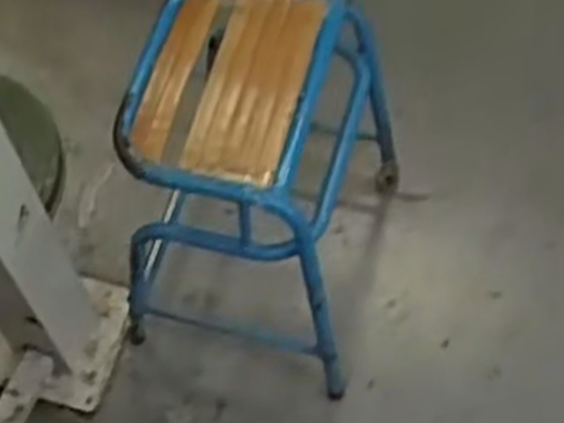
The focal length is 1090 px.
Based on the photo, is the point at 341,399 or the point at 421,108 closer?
the point at 341,399

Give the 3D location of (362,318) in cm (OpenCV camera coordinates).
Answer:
(11.8, 15.6, 158.7)

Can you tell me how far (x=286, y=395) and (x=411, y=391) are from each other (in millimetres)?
174

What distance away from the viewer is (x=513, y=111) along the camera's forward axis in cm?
170.4

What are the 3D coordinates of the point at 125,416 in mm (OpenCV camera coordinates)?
(-223, 293, 1554)

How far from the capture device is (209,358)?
1606 millimetres

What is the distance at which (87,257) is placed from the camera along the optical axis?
166.9 centimetres

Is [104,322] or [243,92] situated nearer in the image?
[243,92]

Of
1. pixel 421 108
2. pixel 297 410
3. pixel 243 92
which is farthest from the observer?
pixel 421 108

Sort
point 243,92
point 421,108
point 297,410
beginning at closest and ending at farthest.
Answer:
point 243,92, point 297,410, point 421,108

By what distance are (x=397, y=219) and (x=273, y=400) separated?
1.095 feet

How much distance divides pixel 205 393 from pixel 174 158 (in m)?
0.508

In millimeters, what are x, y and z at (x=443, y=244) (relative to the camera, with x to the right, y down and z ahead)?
(241, 50, 1622)

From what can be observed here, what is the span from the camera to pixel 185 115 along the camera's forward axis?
1202mm

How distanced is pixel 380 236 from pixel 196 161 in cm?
50.5

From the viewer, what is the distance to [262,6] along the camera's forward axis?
1.248 m

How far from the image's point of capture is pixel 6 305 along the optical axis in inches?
59.07

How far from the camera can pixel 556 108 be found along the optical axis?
1721mm

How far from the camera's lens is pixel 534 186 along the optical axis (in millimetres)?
1684

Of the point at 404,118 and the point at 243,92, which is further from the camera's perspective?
the point at 404,118

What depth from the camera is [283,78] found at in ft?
4.070

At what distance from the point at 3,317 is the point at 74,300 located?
103mm

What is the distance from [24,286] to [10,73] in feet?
1.627
